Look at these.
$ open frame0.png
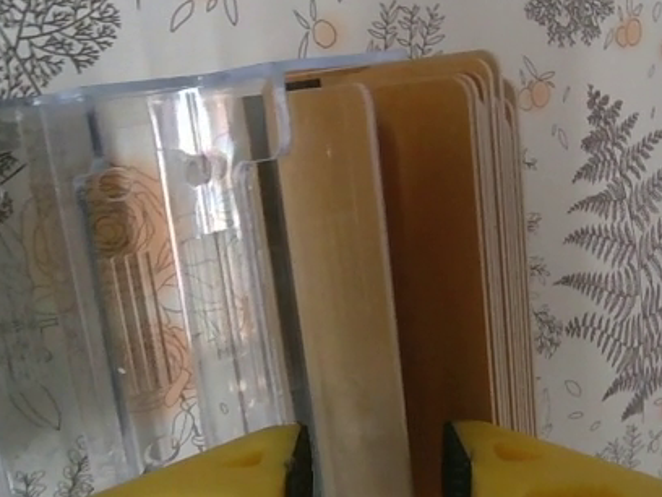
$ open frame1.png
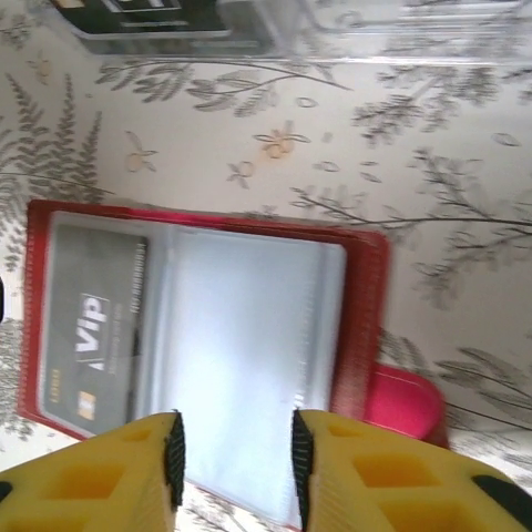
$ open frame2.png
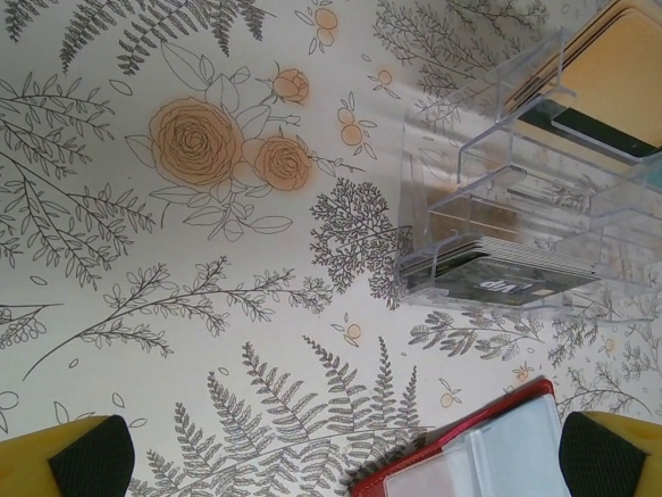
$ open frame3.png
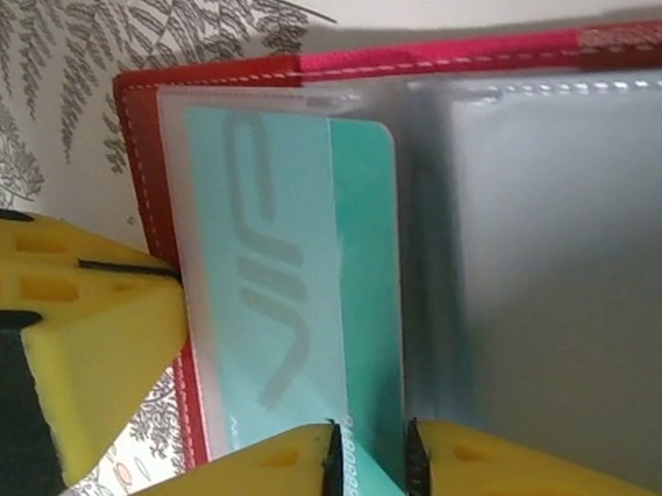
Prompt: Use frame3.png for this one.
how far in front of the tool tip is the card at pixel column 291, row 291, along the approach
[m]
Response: 0.023 meters.

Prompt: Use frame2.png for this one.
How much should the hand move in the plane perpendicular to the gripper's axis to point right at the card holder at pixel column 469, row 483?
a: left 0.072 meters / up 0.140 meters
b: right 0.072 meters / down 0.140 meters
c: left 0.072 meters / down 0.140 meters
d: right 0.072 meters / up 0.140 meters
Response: b

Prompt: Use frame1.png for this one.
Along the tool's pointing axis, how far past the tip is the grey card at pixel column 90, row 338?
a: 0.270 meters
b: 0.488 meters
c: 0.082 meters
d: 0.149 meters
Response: c

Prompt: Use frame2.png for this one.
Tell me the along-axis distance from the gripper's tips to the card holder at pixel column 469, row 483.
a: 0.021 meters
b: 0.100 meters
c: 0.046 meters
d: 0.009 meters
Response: b

